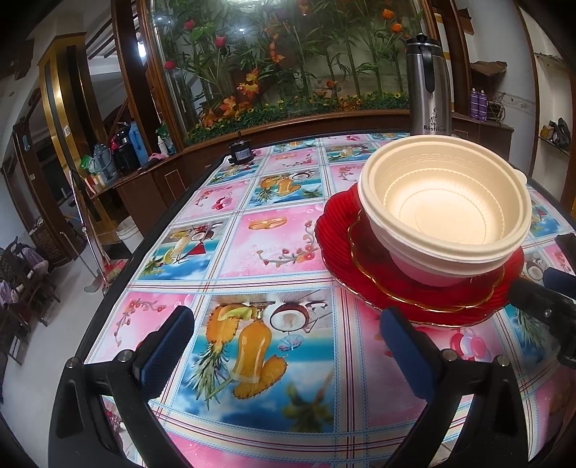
Which is closer to where the photo was taken from, the spot at (383, 381) or the spot at (353, 158)?
[a] the spot at (353, 158)
[b] the spot at (383, 381)
Answer: [b] the spot at (383, 381)
Is the spot at (248, 297) located more distant from the camera compared to the spot at (270, 391)?
[a] Yes
[b] No
Answer: [a] Yes
What depth would a depth sensor at the camera report for the spot at (369, 338)?
[a] 15 centimetres
[b] 26 centimetres
[c] 45 centimetres
[d] 77 centimetres
Answer: [a] 15 centimetres
distance from camera to the spot at (227, 340)?
[a] 17 centimetres
[b] 10 centimetres
[c] 31 centimetres
[d] 54 centimetres
Answer: [a] 17 centimetres
I'm checking: the spot at (203, 163) further than 50 centimetres from the camera?
[a] Yes
[b] No
Answer: [a] Yes
